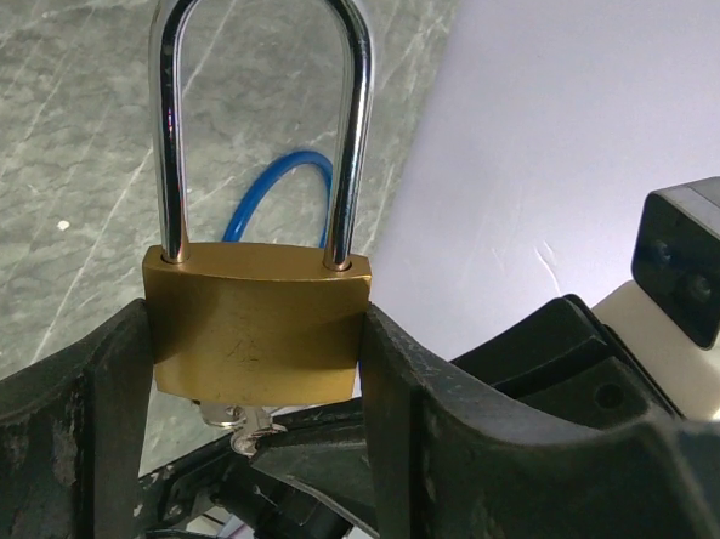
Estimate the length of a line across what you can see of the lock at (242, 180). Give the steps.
Real span ≈ 4.5 cm
Opposite edges: (160, 180), (359, 182)
Apparent span = √((359 - 160)² + (182 - 180)²) = 199 px
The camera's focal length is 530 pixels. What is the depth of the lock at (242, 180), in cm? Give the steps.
Distance = focal length · real span / apparent span = 530 · 4.5 / 199 = 12.0 cm
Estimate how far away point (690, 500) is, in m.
0.032
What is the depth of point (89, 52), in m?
0.274
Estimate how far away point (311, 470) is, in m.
0.177
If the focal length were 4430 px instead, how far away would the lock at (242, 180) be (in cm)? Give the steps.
Distance = focal length · real span / apparent span = 4430 · 4.5 / 199 = 100.2 cm
